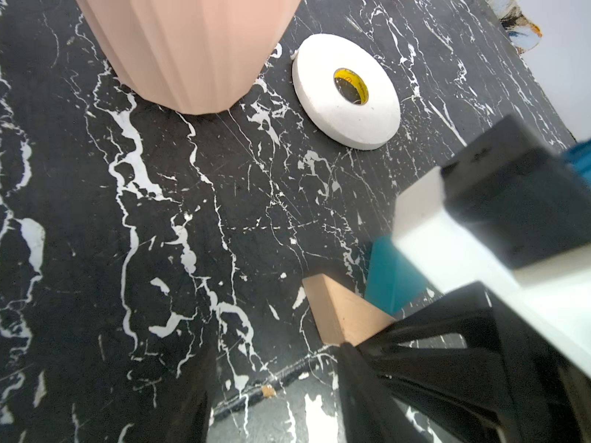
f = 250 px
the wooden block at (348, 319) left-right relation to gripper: right
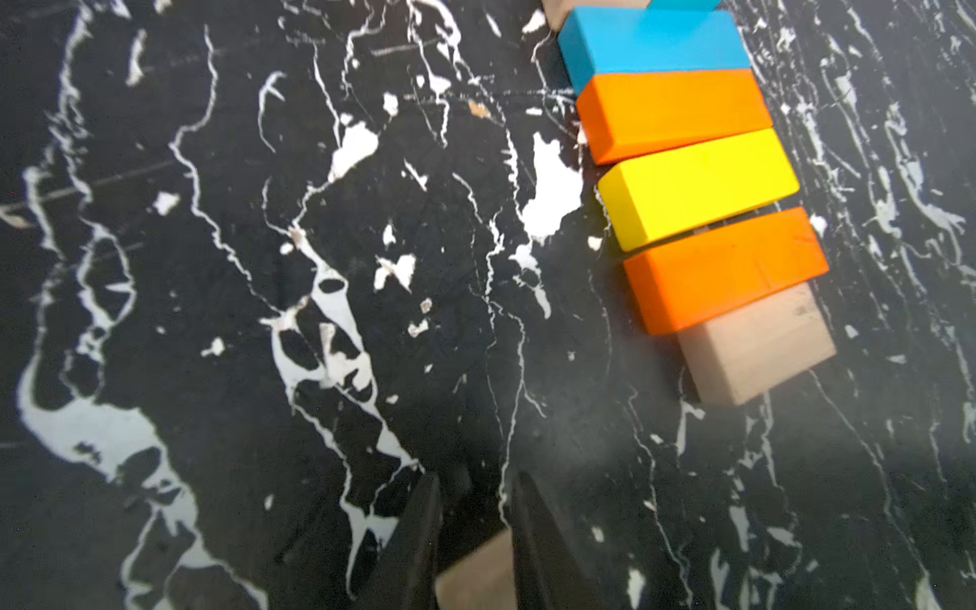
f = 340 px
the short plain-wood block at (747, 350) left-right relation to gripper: right
